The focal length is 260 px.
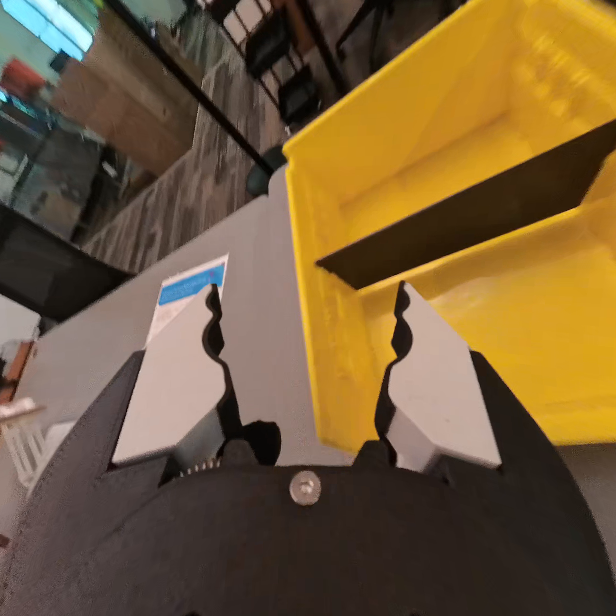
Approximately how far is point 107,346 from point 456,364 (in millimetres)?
780

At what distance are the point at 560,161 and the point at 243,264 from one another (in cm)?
39.2

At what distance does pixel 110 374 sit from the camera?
585 millimetres

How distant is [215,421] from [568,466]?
0.22 m

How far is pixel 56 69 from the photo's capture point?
3.78 m

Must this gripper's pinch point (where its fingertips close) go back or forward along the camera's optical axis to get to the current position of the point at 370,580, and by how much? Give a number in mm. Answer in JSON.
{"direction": "back", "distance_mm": 113}

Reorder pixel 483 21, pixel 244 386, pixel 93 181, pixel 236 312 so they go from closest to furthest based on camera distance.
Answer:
pixel 483 21 → pixel 244 386 → pixel 236 312 → pixel 93 181

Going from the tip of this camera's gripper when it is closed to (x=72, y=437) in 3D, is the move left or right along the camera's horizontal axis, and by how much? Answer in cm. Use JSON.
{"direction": "left", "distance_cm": 5.6}

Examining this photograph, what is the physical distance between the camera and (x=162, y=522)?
0.04 meters

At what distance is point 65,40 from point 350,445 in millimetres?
6133

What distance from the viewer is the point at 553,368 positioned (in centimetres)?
17.9

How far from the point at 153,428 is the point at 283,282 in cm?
30.3

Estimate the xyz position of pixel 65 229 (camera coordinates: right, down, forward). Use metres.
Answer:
(-3.601, -1.169, 3.834)

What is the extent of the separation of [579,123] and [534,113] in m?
0.06

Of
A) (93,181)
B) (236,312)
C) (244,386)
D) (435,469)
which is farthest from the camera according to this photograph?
(93,181)

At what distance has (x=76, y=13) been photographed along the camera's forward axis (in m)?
3.44

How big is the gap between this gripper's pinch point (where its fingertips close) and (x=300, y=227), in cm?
9.4

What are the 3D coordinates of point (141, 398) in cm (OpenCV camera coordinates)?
(-4.5, 2.5, 7.0)

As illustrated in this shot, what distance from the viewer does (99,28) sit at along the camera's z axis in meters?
2.15

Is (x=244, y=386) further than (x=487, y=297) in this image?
Yes

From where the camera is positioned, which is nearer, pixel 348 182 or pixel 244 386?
pixel 348 182

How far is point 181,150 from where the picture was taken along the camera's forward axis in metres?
2.64

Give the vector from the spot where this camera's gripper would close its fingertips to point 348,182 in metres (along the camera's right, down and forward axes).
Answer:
(0.049, -0.133, 0.156)

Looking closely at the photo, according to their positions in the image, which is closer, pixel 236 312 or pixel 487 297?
pixel 487 297

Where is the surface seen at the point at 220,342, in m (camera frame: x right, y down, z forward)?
(-0.036, 0.014, 0.107)

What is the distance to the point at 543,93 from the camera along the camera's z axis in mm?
191

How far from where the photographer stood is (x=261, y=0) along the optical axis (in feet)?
8.28
